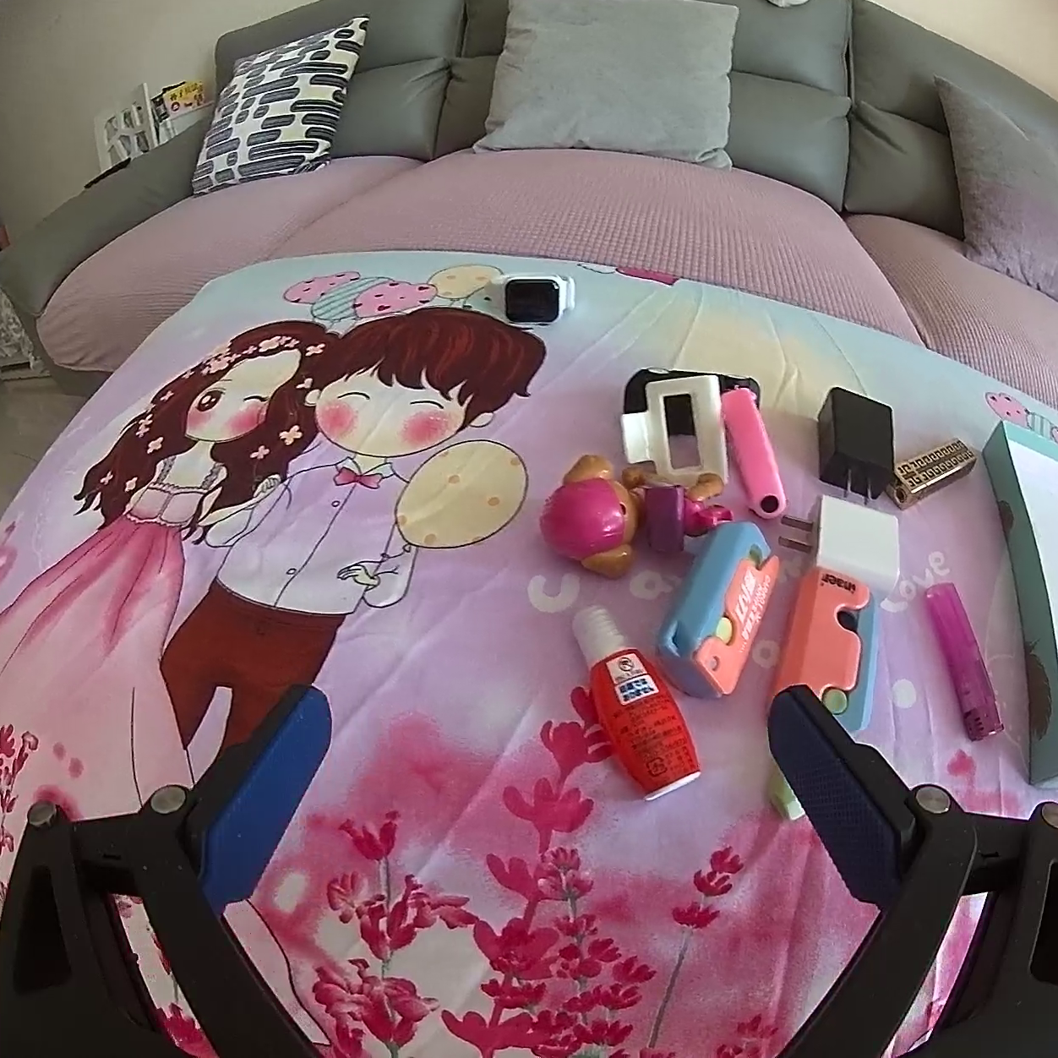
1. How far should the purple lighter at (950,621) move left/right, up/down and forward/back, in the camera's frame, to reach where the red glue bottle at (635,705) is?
176 millimeters left; 16 millimeters down; 31 millimeters back.
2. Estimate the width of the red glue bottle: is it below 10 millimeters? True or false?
False.
